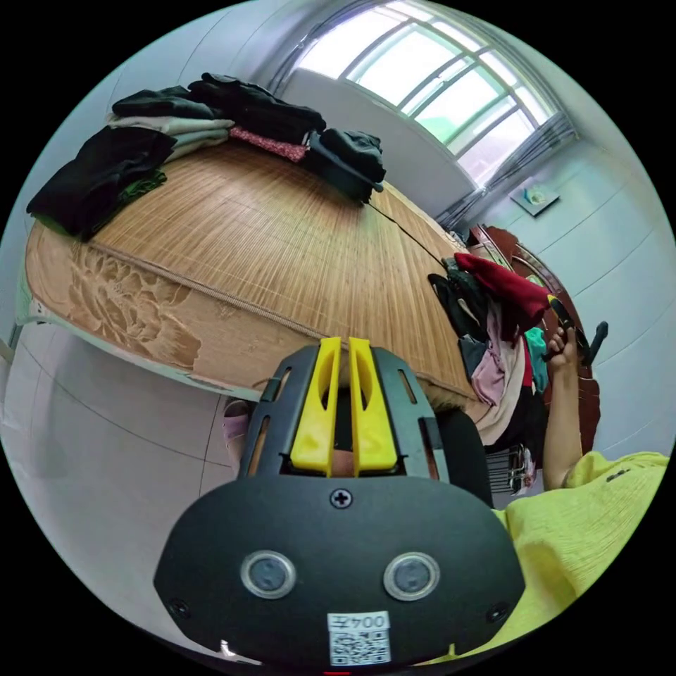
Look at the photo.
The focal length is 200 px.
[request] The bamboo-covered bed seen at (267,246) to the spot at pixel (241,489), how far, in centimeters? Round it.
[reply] 48 cm
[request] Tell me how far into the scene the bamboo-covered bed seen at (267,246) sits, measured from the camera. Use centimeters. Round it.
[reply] 41 cm
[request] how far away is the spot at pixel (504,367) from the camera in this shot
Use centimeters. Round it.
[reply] 80 cm
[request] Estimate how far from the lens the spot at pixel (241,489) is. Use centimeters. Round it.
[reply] 5 cm
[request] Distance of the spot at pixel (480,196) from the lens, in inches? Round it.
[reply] 86 in
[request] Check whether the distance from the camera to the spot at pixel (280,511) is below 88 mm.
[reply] yes
